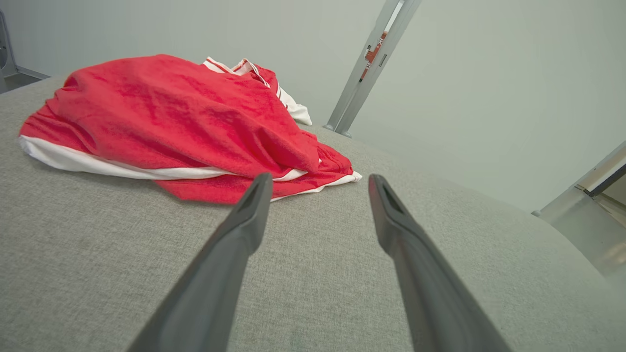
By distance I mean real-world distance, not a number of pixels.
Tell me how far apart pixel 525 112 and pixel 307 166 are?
0.86m

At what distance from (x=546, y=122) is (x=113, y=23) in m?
1.37

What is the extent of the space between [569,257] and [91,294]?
0.73 m

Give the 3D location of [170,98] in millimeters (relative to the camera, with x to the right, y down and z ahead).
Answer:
(-124, -67, 202)

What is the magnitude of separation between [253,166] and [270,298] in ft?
0.37

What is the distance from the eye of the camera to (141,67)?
0.693 ft

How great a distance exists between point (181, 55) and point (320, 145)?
1.987ft

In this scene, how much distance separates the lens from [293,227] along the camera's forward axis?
0.24 metres

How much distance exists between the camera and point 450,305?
5.7 cm

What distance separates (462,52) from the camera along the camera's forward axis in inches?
25.51

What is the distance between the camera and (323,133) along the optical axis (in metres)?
0.43

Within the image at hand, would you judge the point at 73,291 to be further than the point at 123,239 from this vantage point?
No

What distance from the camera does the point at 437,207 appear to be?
37.1 centimetres

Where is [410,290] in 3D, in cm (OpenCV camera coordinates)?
(2.7, 3.2, 6.6)

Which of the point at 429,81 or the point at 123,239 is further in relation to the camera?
the point at 429,81

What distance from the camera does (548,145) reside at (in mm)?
818

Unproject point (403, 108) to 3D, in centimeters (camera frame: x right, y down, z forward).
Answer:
(28.9, -21.6, 75.3)

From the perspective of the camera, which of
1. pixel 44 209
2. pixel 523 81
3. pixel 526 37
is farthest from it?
pixel 523 81

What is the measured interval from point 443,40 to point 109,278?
0.81 metres

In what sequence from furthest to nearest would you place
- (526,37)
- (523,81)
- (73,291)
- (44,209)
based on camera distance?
(523,81)
(526,37)
(44,209)
(73,291)

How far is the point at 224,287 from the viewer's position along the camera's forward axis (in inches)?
2.53

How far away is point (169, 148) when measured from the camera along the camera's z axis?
0.19m

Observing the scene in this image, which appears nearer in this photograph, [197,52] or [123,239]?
[123,239]
